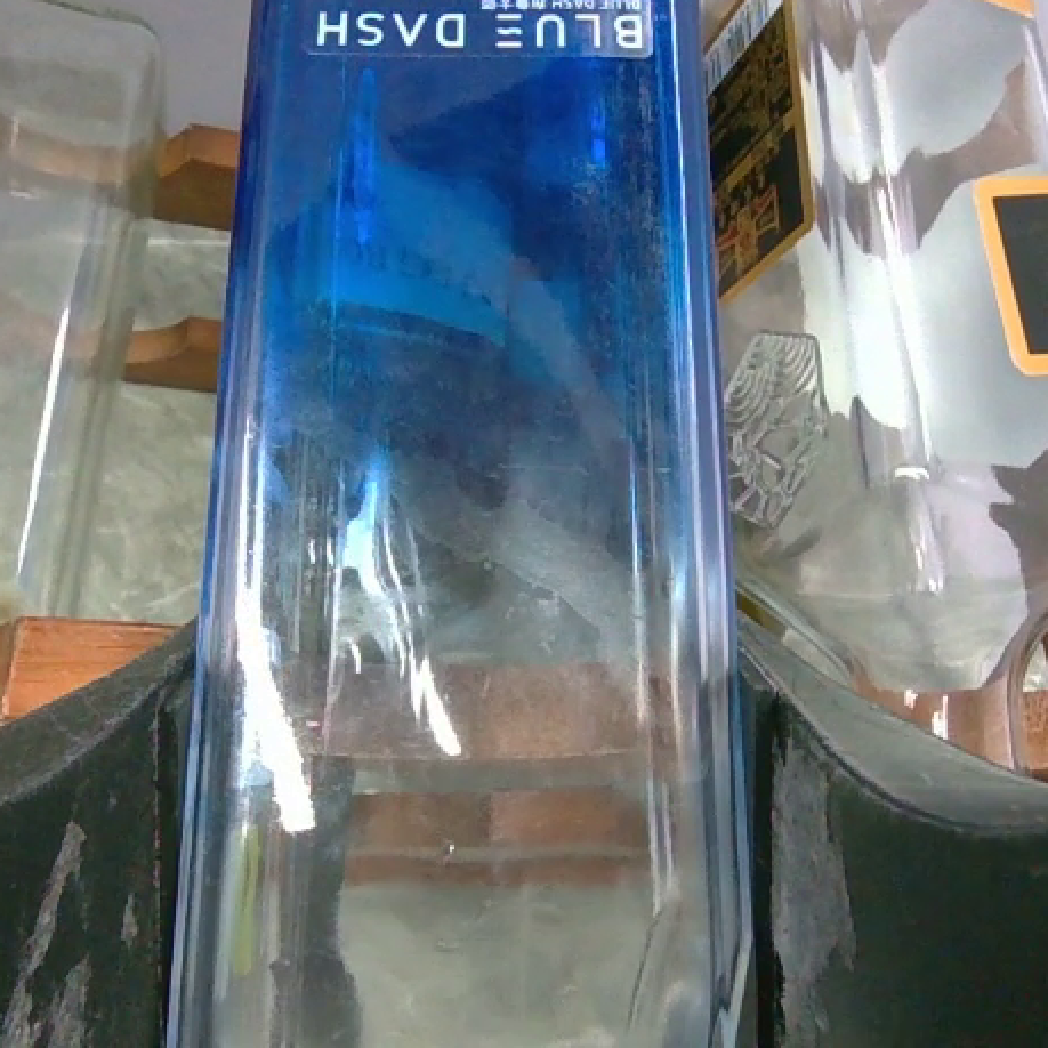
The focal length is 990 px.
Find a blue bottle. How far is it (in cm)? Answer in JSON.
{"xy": [464, 692], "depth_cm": 10.5}
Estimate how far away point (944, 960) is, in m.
0.06
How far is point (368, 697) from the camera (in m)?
0.10
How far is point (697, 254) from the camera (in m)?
0.12
